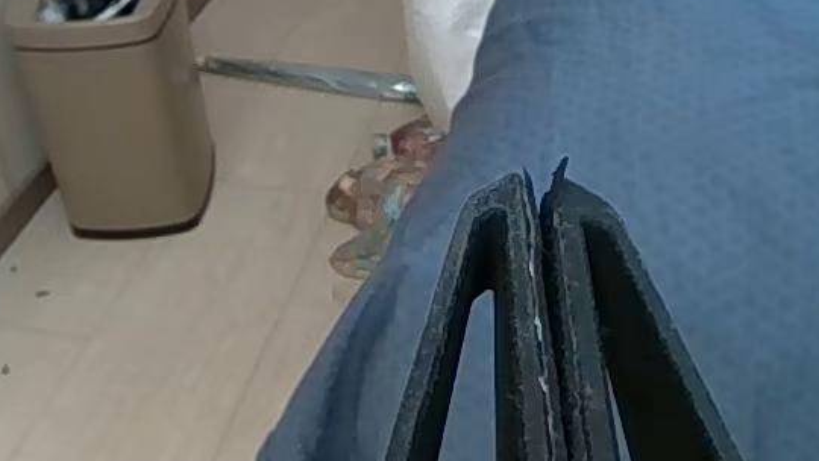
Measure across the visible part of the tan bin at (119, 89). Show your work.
Physical size ≈ 16.4 cm
Opposite edges: (35, 106), (197, 74)
Apparent size = sqrt((197 - 35)^2 + (106 - 74)^2) = 165 px
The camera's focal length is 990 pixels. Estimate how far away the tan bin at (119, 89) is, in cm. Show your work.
Depth = focal length * physical size / apparent size = 990 * 16.4 / 165 = 98.4 cm
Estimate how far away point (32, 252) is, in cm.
102.4
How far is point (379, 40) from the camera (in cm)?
135.3
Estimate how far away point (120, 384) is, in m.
0.89
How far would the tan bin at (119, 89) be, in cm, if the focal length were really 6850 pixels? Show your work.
Depth = focal length * physical size / apparent size = 6850 * 16.4 / 165 = 680.8 cm
